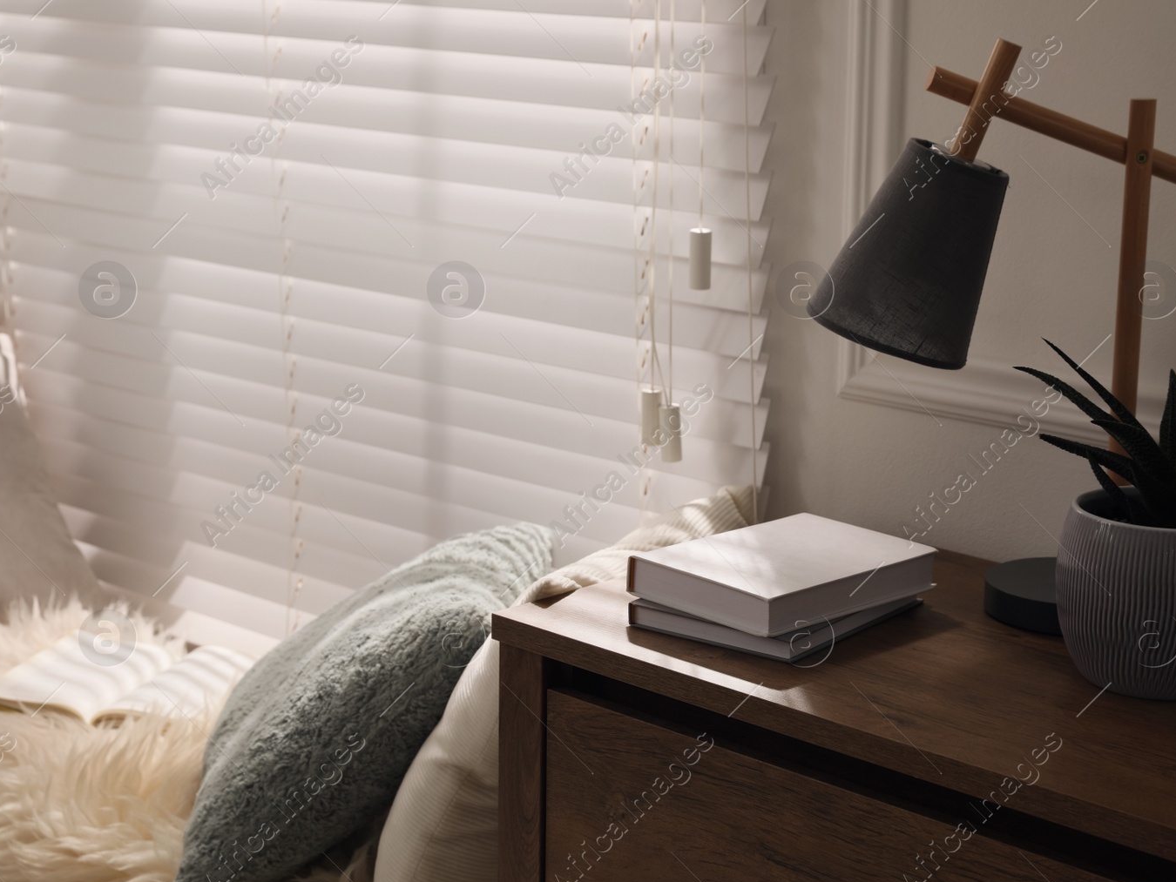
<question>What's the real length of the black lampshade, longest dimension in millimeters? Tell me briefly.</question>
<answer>Lengthwise, the black lampshade comes in at around 142 millimeters.</answer>
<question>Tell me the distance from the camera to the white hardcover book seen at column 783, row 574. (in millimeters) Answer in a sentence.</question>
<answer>The camera's distance to the white hardcover book seen at column 783, row 574 comes out to 1225 millimeters.</answer>
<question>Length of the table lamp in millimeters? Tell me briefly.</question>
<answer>Along its longest axis, the table lamp measures 396 millimeters.</answer>
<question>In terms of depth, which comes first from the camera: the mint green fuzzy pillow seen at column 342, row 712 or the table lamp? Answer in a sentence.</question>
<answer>Depth-wise, of the mint green fuzzy pillow seen at column 342, row 712 and the table lamp, the nearer is the table lamp.</answer>
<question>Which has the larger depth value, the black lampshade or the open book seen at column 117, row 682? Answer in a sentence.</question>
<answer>Comparing how far the black lampshade and the open book seen at column 117, row 682 are from the camera, the farther is the open book.</answer>
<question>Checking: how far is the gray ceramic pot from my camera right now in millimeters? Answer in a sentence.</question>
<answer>The distance from the camera to the gray ceramic pot is 1100 millimeters.</answer>
